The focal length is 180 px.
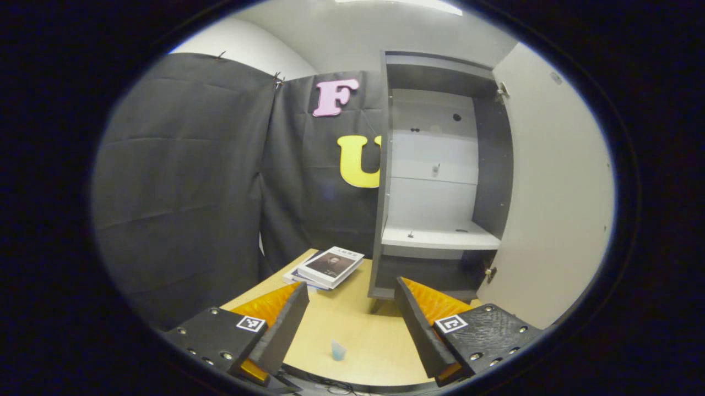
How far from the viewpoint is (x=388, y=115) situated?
38.1 cm

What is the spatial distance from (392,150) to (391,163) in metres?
0.06

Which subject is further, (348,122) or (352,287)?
(348,122)

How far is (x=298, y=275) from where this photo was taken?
646 mm

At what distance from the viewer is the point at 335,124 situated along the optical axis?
94.8cm

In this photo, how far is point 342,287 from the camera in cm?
67.1

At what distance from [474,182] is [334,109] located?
2.958ft

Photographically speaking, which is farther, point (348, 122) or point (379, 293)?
point (348, 122)

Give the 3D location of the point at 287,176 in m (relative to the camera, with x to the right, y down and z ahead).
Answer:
(-0.394, -0.165, 1.007)

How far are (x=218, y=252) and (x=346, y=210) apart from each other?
0.81m

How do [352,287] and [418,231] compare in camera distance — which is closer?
[418,231]

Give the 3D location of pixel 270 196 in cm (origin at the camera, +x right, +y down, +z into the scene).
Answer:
(-52.5, -3.1, 104.2)

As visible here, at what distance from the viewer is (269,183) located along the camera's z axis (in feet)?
3.39

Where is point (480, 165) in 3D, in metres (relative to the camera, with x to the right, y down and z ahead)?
(0.521, -0.163, 0.572)

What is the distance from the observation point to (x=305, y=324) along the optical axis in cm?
43.6

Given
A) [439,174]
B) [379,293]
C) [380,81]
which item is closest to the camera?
[379,293]

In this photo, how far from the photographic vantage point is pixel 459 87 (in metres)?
0.47

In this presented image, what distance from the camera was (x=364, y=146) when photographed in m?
0.91

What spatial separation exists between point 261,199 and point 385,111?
38.14 inches

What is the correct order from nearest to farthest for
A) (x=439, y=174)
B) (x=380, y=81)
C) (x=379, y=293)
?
(x=379, y=293)
(x=439, y=174)
(x=380, y=81)

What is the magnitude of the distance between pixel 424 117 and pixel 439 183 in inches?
12.77

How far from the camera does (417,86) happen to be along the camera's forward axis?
56.1 cm

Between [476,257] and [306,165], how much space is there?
0.99 meters
